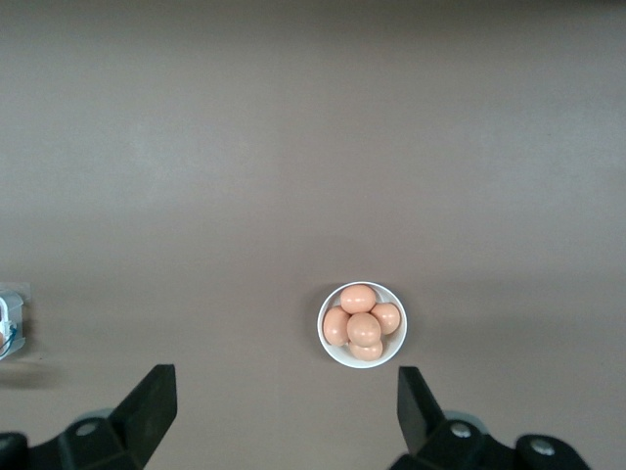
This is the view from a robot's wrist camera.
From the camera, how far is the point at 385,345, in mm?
520 millimetres.
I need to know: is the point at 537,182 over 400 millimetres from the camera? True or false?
True.
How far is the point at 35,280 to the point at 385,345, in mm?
527 millimetres.
